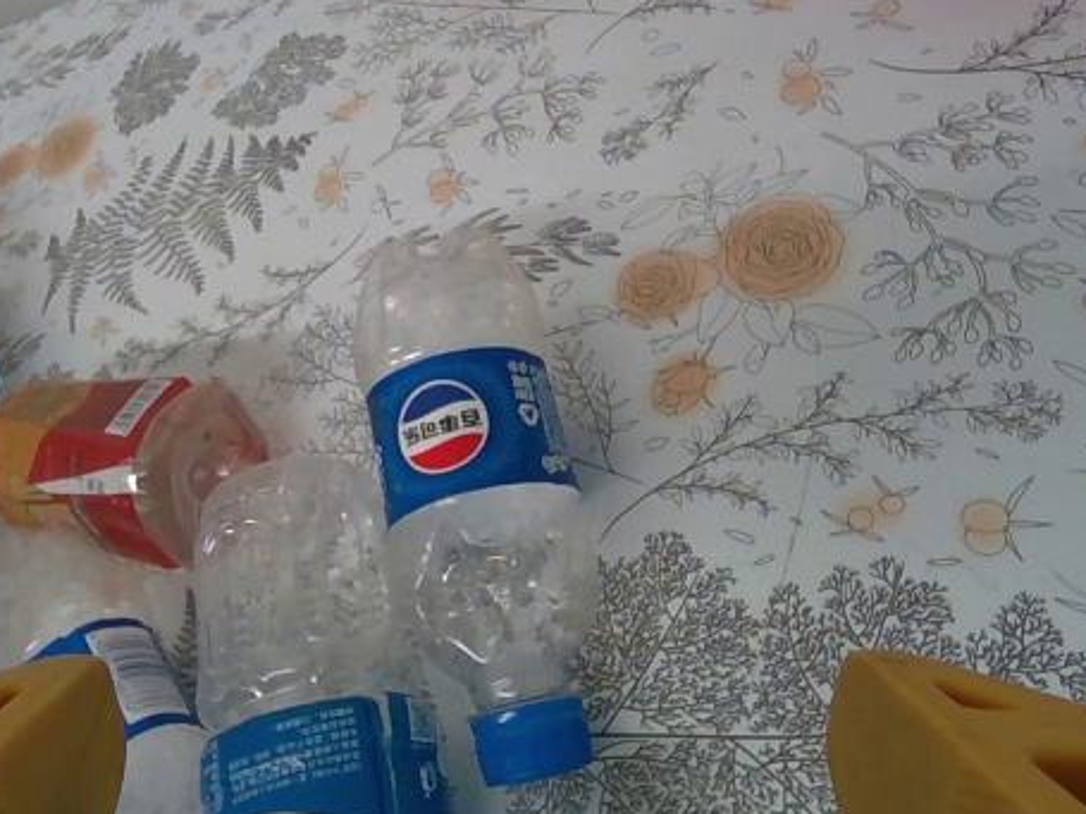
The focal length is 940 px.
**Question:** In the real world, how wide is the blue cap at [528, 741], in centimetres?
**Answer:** 2 centimetres

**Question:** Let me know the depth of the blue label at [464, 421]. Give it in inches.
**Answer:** 10 inches

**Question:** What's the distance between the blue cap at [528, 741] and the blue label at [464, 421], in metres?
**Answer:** 0.08 metres

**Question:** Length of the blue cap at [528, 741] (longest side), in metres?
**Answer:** 0.03 metres

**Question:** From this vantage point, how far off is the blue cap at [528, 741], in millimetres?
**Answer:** 237 millimetres

